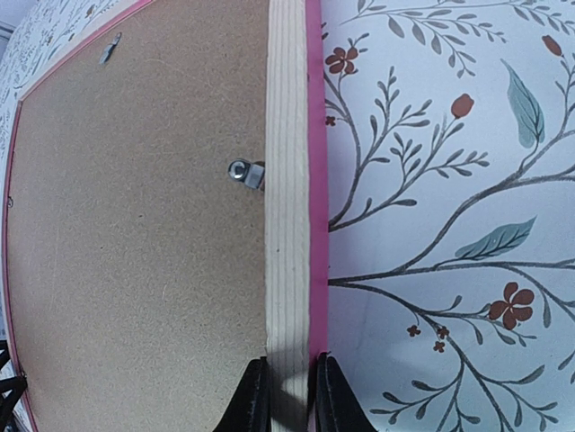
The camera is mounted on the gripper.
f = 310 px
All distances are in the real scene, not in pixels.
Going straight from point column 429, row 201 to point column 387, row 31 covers seven centimetres.
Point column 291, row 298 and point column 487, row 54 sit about eleven centimetres from each other.
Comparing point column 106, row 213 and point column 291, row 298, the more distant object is point column 106, row 213.
